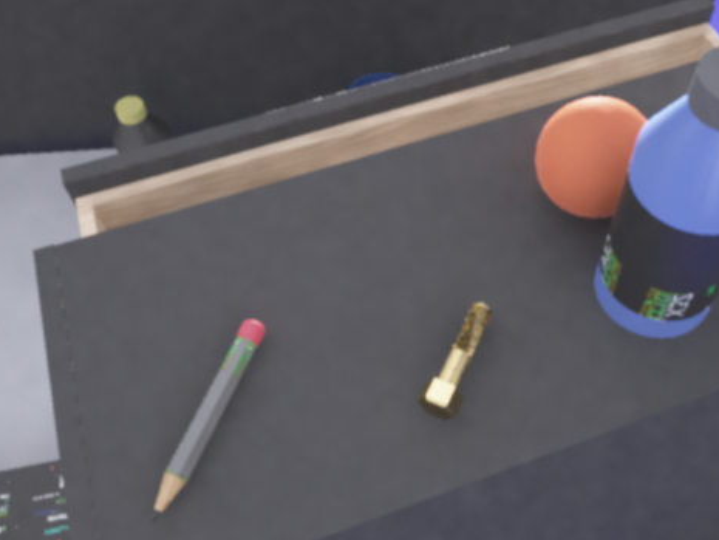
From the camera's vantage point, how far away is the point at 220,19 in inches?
36.98

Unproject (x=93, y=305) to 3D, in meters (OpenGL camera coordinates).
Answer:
(-0.124, -0.017, -0.385)

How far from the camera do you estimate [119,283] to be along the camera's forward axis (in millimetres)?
391

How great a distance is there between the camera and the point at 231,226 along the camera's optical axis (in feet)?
1.329

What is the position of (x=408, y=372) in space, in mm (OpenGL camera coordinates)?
(22, -45, -353)

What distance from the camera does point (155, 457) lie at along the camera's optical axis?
34.1 centimetres

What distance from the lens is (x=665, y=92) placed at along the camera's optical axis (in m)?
0.436

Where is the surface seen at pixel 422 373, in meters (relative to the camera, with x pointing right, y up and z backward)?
(0.028, -0.046, -0.352)

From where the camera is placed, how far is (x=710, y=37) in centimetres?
49.4

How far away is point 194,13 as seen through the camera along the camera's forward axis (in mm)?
932

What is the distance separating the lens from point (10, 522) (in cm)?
76.8

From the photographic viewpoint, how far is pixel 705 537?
671 mm
